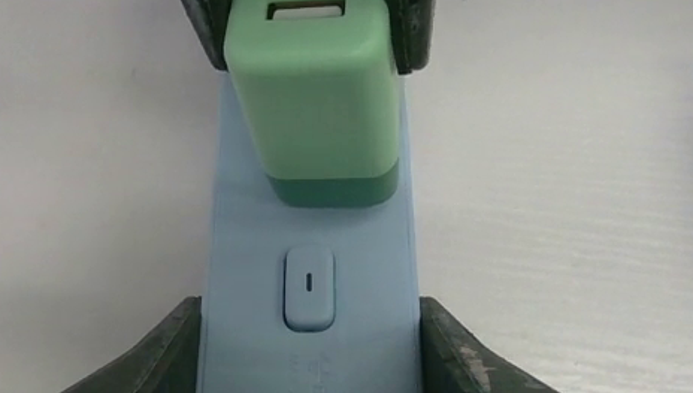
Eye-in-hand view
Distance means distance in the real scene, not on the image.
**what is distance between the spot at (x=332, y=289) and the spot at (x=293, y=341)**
0.5 inches

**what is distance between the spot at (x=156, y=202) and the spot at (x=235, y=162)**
2.5 inches

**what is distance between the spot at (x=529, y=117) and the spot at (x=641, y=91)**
1.4 inches

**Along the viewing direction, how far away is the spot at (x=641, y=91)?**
7.9 inches

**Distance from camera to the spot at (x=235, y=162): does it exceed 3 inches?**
yes

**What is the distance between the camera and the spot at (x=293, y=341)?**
4.8 inches

